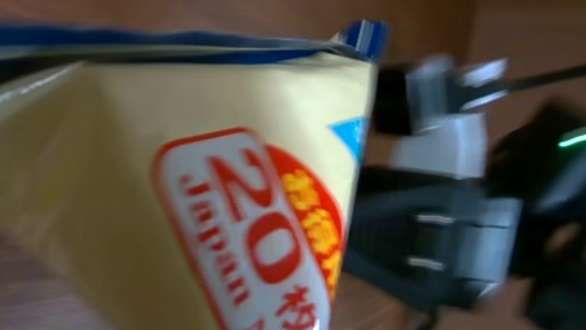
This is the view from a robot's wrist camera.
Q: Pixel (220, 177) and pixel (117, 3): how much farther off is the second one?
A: 0.165 metres.
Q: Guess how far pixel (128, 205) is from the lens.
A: Approximately 0.066 metres.
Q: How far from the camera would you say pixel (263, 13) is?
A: Approximately 0.334 metres.
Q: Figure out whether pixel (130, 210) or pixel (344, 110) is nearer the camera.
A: Pixel (130, 210), by the look of it.
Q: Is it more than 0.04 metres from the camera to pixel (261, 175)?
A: Yes
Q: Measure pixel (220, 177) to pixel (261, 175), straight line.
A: The distance is about 0.007 metres.
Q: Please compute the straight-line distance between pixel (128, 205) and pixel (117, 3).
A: Around 0.206 metres, point to point.
